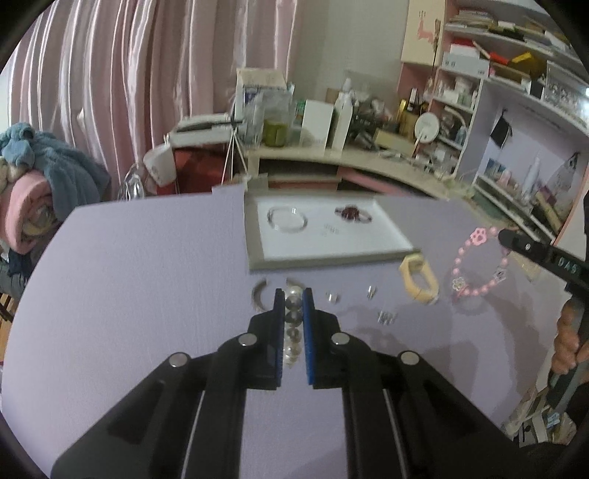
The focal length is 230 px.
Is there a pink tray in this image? Nope
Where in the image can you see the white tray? (387, 236)
